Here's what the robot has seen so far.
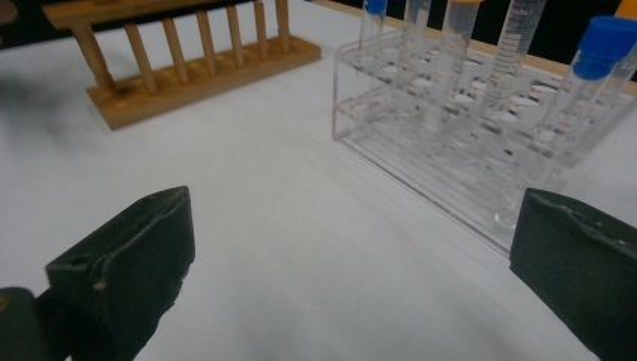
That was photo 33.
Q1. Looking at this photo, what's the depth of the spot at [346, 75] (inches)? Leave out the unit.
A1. 14.2

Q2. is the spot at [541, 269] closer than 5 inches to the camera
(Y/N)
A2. Y

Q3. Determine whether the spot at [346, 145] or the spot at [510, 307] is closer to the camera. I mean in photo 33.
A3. spot at [510, 307]

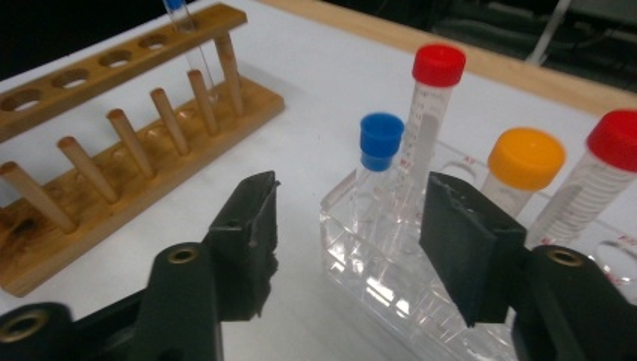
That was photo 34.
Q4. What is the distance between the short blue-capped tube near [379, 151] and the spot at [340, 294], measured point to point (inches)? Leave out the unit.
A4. 4.4

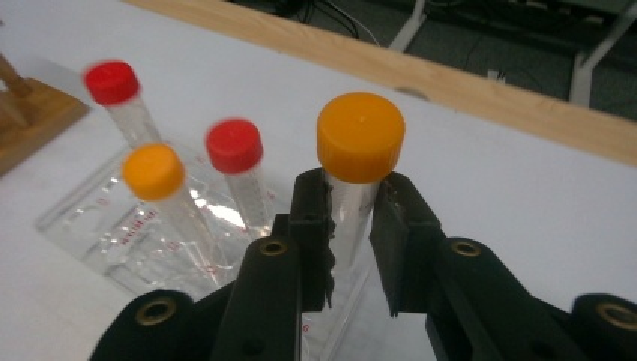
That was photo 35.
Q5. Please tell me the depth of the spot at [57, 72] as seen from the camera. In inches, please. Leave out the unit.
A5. 13.1

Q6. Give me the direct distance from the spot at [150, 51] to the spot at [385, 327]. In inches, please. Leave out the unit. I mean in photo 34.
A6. 9.4

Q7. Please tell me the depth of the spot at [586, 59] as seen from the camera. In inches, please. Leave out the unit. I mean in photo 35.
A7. 52.7

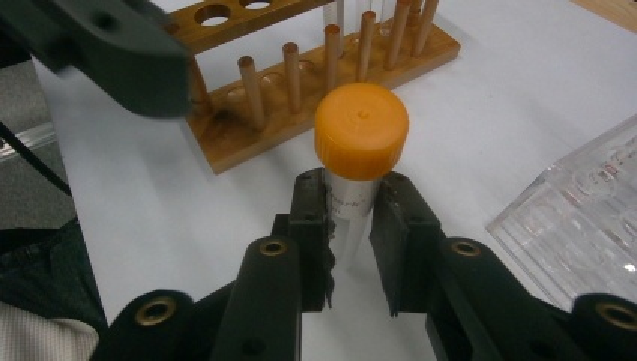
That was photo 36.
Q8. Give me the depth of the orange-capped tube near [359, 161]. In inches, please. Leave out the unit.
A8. 2.3

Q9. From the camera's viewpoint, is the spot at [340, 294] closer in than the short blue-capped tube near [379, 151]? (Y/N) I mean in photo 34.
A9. N

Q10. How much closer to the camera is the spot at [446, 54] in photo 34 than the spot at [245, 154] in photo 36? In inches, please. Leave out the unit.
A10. 4.0

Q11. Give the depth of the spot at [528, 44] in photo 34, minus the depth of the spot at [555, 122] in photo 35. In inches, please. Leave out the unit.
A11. 48.4

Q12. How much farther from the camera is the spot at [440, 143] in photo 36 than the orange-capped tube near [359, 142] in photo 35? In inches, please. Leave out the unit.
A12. 7.5

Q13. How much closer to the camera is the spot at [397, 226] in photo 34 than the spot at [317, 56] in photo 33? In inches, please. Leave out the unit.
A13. 9.4

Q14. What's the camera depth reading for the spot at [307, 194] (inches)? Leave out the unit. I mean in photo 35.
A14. 3.2

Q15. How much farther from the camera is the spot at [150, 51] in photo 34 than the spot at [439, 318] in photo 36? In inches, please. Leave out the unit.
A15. 6.2

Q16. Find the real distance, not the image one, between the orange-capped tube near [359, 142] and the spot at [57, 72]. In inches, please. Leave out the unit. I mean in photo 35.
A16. 15.8

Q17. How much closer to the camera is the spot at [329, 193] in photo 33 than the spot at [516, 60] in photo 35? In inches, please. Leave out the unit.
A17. 47.7

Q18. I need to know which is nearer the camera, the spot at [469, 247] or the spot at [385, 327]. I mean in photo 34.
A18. spot at [469, 247]

